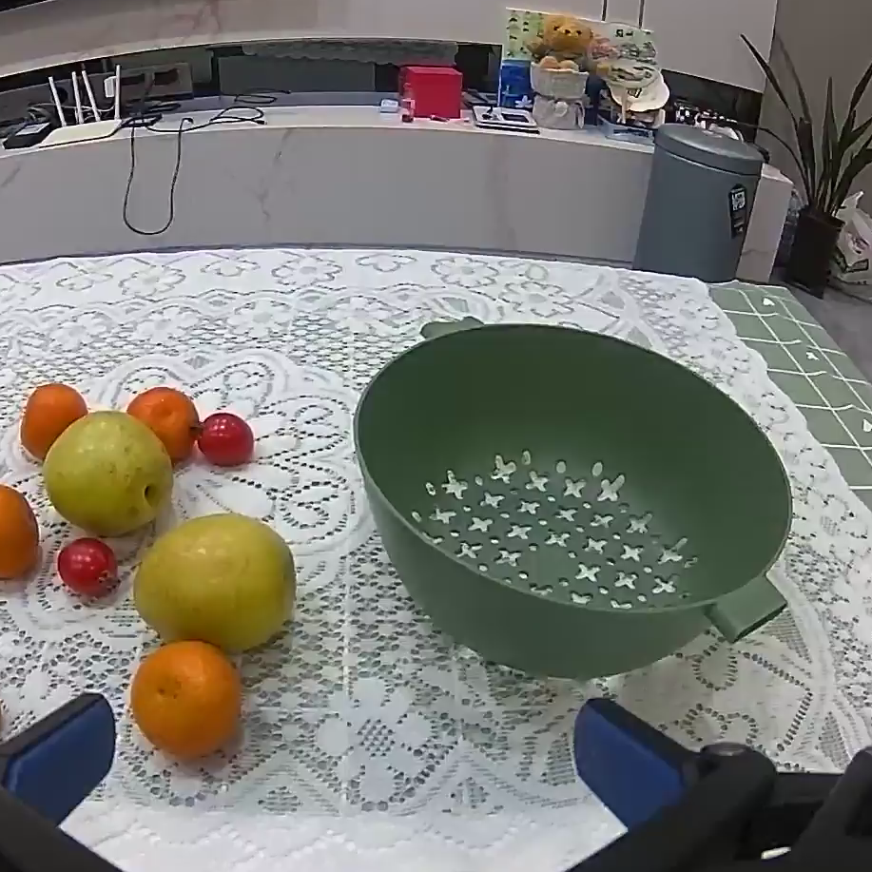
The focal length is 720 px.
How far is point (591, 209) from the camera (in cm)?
150.3
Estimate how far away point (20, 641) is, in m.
0.32
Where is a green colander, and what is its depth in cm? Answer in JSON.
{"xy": [571, 499], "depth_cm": 38.3}
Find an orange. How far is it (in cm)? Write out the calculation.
Location: (185, 688)
Endpoints: (168, 645), (207, 754)
Apparent size = sqrt((207 - 168)**2 + (754 - 645)**2) = 116 px
True size ~ 4.5 cm
Depth = focal length * true size / apparent size = 720 * 4.5 / 116 = 27.9 cm
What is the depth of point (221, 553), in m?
0.28
